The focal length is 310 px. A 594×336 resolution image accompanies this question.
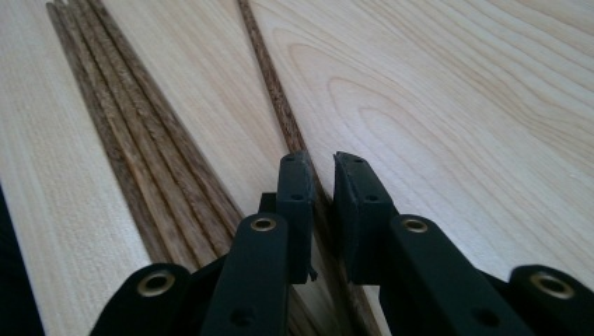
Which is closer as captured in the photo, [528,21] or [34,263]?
[34,263]

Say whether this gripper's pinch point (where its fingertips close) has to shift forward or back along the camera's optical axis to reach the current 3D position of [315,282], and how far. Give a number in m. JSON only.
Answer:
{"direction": "back", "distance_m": 0.026}

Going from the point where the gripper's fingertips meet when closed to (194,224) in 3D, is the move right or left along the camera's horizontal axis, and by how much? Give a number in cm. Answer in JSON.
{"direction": "left", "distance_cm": 4.5}

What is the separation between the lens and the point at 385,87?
0.136 m

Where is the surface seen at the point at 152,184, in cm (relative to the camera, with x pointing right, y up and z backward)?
(-5.5, -0.6, -11.6)

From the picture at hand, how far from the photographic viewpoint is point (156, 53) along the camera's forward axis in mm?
154

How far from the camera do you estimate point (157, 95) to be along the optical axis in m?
0.136

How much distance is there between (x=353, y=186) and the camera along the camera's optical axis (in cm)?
8.0

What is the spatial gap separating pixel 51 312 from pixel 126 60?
113 millimetres

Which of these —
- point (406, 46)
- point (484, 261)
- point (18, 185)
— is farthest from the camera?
point (406, 46)

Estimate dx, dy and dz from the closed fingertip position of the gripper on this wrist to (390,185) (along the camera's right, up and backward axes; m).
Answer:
(0.026, 0.000, -0.002)

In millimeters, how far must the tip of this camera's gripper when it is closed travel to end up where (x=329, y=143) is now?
21

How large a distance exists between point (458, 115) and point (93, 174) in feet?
0.501

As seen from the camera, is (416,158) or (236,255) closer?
(236,255)

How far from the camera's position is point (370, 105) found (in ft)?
0.432

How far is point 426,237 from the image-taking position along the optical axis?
0.066 metres

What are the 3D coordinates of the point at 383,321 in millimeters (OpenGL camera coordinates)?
(23, -41, -80)

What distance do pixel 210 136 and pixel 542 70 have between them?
150 mm

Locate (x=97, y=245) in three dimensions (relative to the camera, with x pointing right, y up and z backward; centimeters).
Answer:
(-7.2, -2.8, -10.9)

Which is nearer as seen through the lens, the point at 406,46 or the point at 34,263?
the point at 34,263

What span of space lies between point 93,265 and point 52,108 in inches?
3.26

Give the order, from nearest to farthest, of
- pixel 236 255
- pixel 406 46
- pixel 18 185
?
pixel 236 255 → pixel 18 185 → pixel 406 46

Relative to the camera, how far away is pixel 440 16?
0.156m

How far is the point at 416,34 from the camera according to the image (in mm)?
151

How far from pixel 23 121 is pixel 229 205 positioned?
110 millimetres

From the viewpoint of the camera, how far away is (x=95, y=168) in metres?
0.124

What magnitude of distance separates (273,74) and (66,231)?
105 mm
